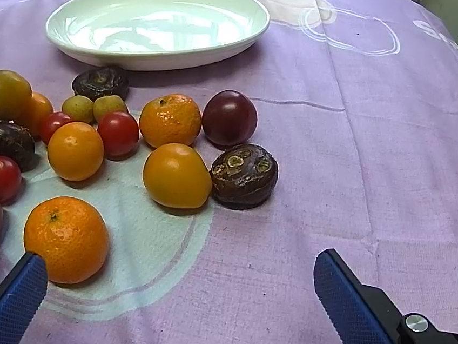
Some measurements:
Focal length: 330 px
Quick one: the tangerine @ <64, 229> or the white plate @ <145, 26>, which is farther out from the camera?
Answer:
The white plate.
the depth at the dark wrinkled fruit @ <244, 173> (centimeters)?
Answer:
19.2cm.
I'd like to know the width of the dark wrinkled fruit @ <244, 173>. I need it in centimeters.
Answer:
3.9cm.
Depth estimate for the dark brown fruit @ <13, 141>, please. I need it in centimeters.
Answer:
19.9cm.
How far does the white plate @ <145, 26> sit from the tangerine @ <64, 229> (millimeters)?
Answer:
299mm.
